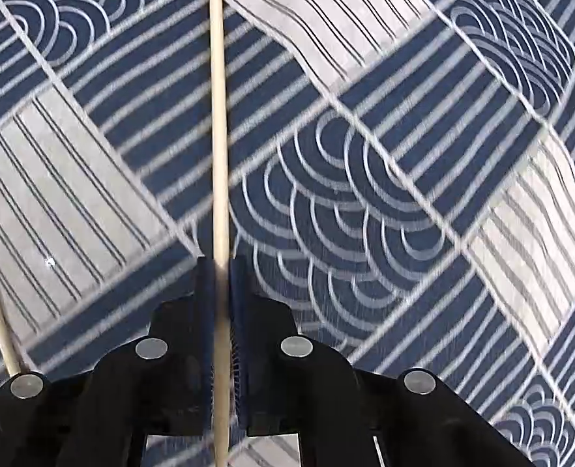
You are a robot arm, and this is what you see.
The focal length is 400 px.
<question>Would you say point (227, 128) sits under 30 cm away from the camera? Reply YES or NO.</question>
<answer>YES</answer>
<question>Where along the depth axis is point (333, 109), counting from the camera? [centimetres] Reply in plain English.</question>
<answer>Seen from the camera, point (333, 109) lies at a depth of 13.8 cm.</answer>
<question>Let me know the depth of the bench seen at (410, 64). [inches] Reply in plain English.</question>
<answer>The z-distance from the camera to the bench seen at (410, 64) is 5.7 in.</answer>
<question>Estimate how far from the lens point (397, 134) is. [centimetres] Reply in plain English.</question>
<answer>Seen from the camera, point (397, 134) lies at a depth of 14.1 cm.</answer>
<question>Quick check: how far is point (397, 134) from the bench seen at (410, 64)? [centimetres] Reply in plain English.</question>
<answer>The direct distance between point (397, 134) and the bench seen at (410, 64) works out to 3.1 cm.</answer>
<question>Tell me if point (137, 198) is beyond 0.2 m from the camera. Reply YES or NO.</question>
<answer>NO</answer>
